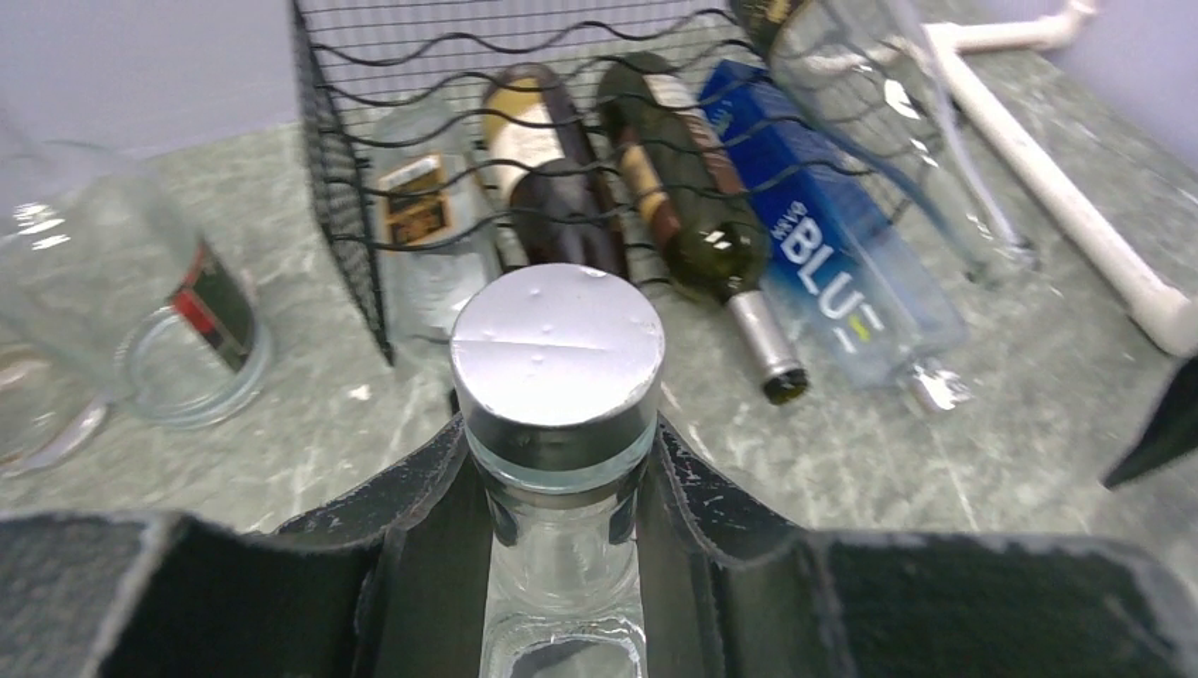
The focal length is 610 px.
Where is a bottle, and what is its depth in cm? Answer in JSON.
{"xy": [709, 233], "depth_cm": 39.4}
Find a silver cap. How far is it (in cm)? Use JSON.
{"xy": [560, 335], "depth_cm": 9.3}
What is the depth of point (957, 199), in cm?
31.4
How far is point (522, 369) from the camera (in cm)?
8.9
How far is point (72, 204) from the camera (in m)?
0.259
